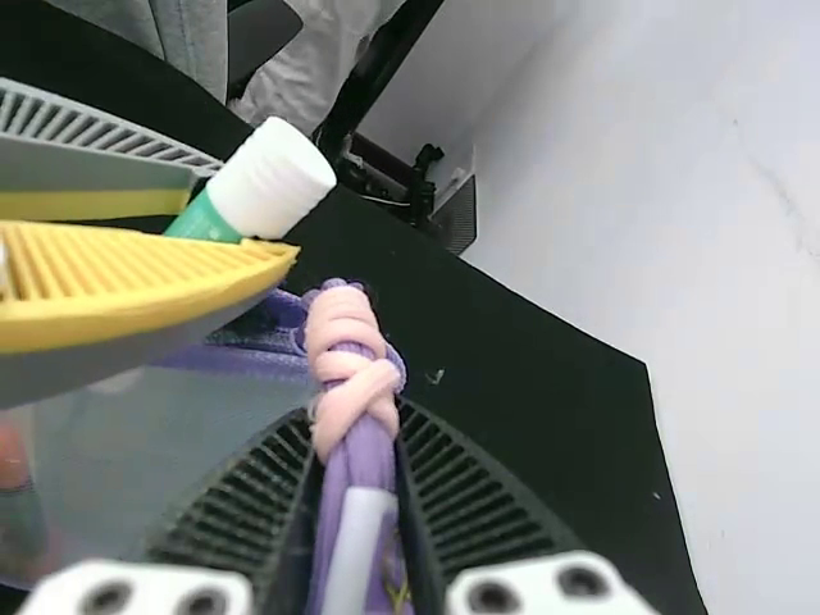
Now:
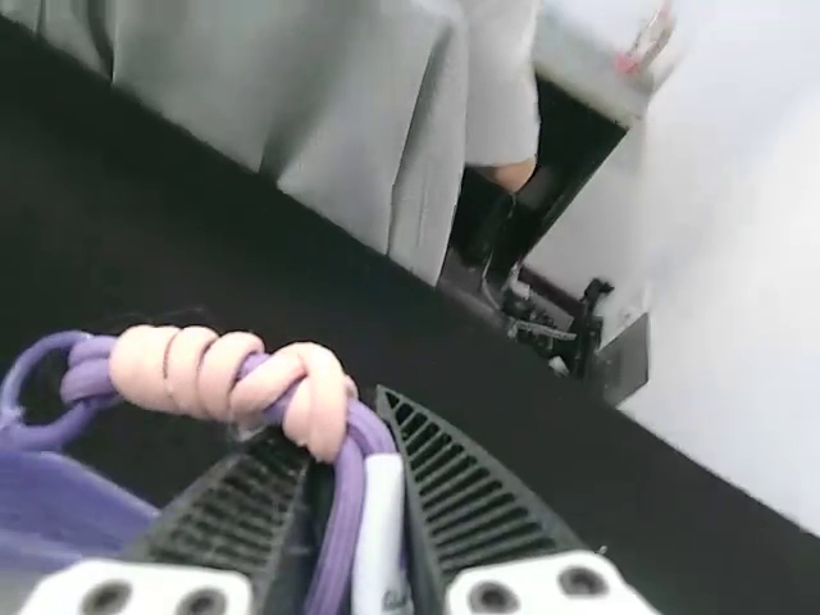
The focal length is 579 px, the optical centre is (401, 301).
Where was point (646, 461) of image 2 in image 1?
[480, 297]
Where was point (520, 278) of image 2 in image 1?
[352, 150]
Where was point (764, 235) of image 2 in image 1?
[571, 93]
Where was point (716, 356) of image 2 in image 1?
[533, 210]
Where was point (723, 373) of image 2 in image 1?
[538, 224]
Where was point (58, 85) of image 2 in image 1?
out of view
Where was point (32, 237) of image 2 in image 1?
out of view
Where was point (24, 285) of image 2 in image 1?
out of view
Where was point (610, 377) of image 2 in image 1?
[443, 239]
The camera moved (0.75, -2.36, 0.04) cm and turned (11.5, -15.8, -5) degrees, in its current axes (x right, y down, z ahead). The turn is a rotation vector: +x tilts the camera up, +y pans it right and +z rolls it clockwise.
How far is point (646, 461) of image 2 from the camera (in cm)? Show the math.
Match in image 1: (480, 297)
Lens distortion: small
Without the rotation = (480, 297) rotated by (-11.5, 15.8, 5) degrees = (652, 435)
Parallax in y = 435 - 461 = -26 px
Pixels from centre = 435 - 301 = 134 px
Depth = (focal length × move down - pixels from centre × move ahead) / parallax = (579 × (-2.36) - 134 × 0.04) / (-26) = (-1366.44 - 5.36) / (-26) = -1371.8 / (-26) = 52.8 cm
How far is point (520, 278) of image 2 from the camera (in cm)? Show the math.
Match in image 1: (352, 150)
Lens distortion: small
Without the rotation = (352, 150) rotated by (-11.5, 15.8, 5) degrees = (521, 272)
Parallax in y = 272 - 278 = -6 px, too small to triangulate
Depth by eye ≈ 193.6 cm
